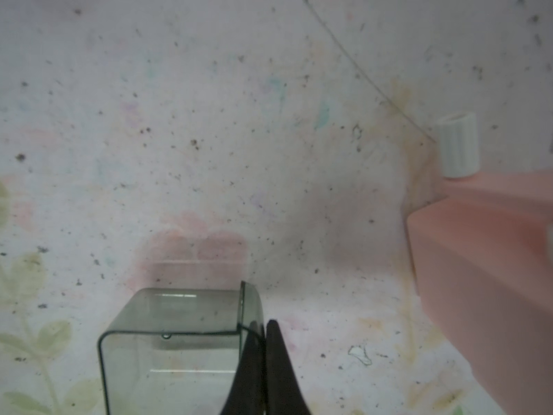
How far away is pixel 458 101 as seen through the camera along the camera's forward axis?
0.326 feet

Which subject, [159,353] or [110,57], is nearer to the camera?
[110,57]

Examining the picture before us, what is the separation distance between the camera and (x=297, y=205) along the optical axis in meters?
0.104

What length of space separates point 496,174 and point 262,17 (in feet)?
0.390

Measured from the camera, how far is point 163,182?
9.3 centimetres

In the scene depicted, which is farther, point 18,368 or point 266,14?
point 18,368

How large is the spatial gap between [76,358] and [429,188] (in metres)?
0.190

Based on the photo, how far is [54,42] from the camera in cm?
7.3

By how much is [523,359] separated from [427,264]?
38mm

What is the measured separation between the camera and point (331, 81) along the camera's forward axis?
0.295 feet

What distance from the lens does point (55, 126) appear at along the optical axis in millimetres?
81

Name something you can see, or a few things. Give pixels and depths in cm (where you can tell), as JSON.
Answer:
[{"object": "pink pencil sharpener", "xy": [505, 280], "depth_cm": 6.8}, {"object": "clear tray", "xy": [168, 344]}]

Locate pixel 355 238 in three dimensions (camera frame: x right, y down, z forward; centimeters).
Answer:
(3.7, 1.4, 11.3)

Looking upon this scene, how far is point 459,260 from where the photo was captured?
8.3cm

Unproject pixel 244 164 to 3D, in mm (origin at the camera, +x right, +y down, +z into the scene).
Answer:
(-13, -17, 95)

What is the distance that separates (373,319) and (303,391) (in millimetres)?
59

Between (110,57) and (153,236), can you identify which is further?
(153,236)

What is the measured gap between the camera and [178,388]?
0.422 feet
